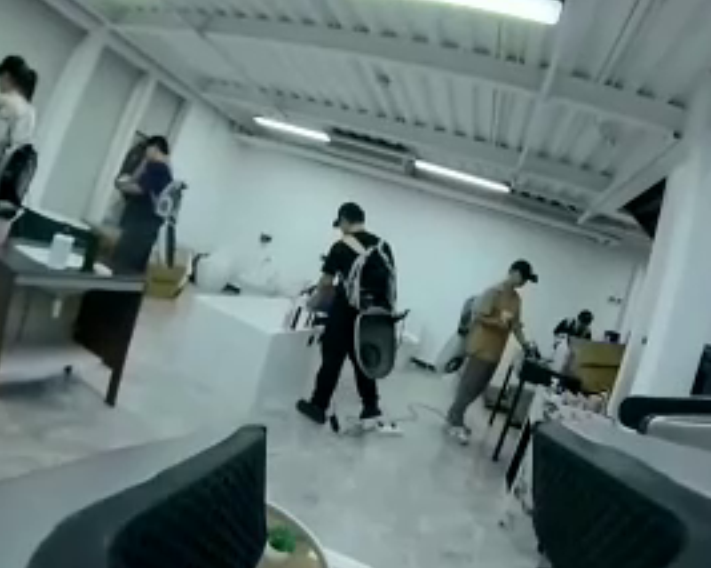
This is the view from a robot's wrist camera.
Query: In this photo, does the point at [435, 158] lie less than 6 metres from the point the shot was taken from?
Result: yes
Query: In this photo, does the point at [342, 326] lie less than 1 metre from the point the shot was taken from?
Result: no
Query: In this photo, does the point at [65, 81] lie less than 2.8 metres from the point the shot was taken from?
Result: no
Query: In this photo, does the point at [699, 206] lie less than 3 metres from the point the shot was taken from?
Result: yes
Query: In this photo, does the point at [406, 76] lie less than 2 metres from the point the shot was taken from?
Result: no
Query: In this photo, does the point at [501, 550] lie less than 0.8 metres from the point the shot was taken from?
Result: no
